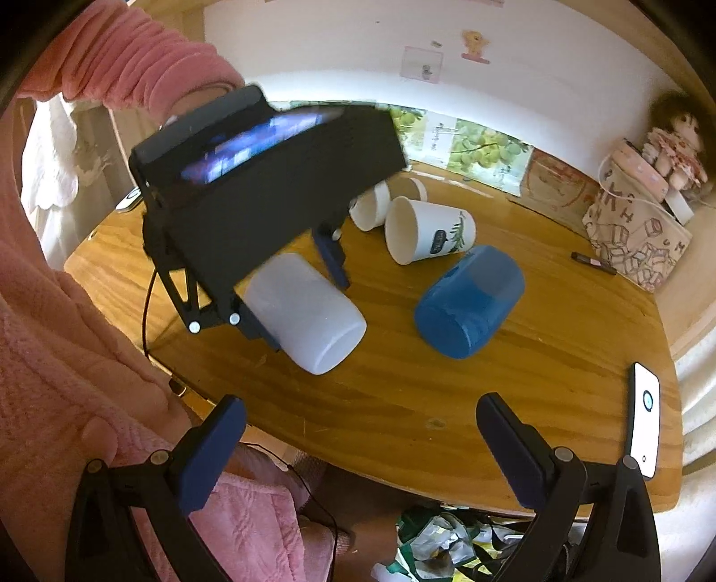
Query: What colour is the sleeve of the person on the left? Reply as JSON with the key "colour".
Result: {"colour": "pink"}
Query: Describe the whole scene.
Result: A wooden table stands against a pale wall, with several cups lying on their sides on it. A person in fluffy clothing is on the left, and a black gripper device is held over the table. A phone, a doll and a patterned bag are on the right.
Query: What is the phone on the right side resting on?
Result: The phone is on the wooden table.
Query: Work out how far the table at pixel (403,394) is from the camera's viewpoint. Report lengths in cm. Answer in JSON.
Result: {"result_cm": 21.1}
